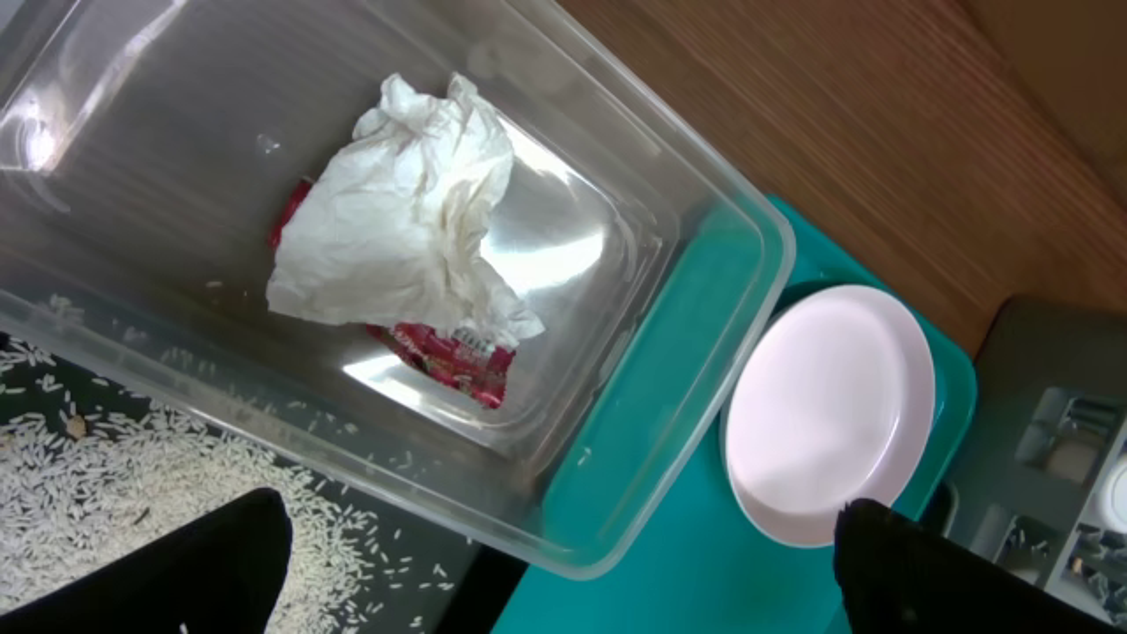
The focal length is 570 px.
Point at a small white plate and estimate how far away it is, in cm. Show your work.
Pixel: (828, 412)
Edge pixels: (771, 535), (891, 296)
Span in the image = √((891 − 771)² + (535 − 296)²) = 267 px
True span ≈ 18.8 cm
Distance from the camera = focal length × true span ÷ span in the image = 570 × 18.8 ÷ 267 = 40.1 cm
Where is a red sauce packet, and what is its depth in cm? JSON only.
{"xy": [460, 360], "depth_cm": 27.5}
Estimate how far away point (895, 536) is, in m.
0.08
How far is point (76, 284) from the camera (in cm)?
25.4
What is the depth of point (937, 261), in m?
0.44
